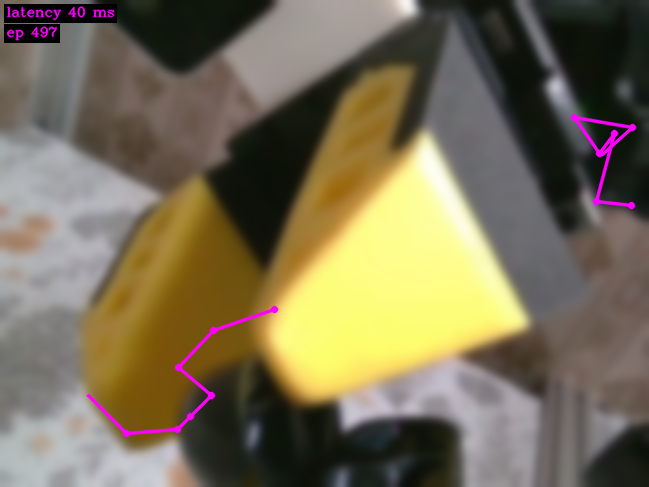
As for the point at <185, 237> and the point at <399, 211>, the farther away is the point at <185, 237>.
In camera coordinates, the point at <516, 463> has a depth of 0.594 meters.
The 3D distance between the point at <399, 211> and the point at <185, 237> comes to 0.070 meters.
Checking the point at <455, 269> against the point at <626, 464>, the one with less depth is the point at <455, 269>.
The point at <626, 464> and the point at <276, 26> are 0.415 meters apart.
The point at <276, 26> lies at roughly 0.165 meters from the camera.
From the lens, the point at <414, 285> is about 0.089 meters away.
